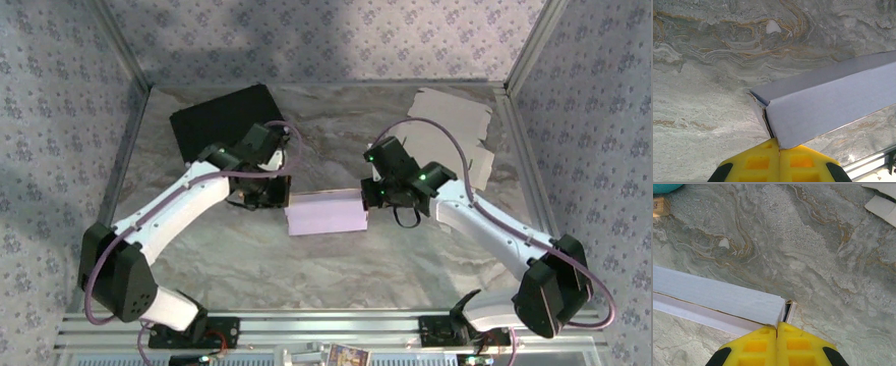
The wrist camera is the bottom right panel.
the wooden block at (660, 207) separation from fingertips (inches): 12.8
